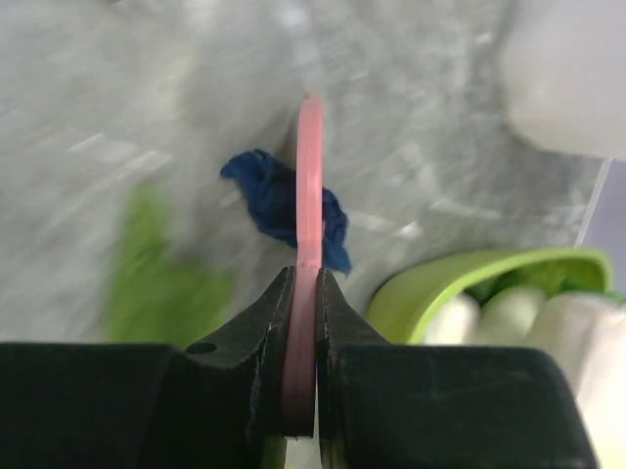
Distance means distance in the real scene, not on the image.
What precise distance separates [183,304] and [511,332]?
0.238 meters

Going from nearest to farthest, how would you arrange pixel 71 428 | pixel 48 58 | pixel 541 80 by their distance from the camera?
pixel 71 428, pixel 48 58, pixel 541 80

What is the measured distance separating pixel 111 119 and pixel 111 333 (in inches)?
4.95

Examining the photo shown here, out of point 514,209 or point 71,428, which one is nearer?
point 71,428

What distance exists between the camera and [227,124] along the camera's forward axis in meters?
0.239

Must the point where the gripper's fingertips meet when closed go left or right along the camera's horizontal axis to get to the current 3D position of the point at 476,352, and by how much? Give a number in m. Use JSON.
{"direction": "right", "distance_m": 0.019}

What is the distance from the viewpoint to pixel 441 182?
13.47 inches

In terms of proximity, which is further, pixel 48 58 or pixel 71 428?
pixel 48 58

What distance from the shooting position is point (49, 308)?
0.212m

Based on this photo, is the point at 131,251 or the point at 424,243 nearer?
the point at 131,251

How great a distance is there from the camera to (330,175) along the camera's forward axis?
0.930ft

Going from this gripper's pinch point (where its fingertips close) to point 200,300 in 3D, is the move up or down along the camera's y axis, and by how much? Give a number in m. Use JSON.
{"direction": "down", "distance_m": 0.027}

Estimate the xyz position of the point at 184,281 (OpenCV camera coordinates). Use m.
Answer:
(-0.087, 0.032, 0.247)

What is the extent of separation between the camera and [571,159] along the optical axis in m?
0.441

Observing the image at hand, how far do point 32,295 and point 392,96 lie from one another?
0.269m

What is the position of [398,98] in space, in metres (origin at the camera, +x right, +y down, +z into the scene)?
(0.061, -0.105, 0.299)

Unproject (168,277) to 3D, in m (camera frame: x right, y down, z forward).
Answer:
(-0.095, 0.028, 0.241)

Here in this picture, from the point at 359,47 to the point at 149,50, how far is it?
141mm

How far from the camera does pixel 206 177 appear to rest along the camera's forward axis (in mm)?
240

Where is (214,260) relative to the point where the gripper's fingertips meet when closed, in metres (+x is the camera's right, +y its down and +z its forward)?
(-0.064, 0.000, 0.104)

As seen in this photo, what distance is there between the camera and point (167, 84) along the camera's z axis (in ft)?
0.714

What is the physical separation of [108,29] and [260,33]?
85 mm

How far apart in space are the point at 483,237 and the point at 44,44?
37.6 cm

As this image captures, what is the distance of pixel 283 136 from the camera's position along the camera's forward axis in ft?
0.849

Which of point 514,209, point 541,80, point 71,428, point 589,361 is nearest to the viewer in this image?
point 71,428

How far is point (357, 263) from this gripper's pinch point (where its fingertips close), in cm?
16.8

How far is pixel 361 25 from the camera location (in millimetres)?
270
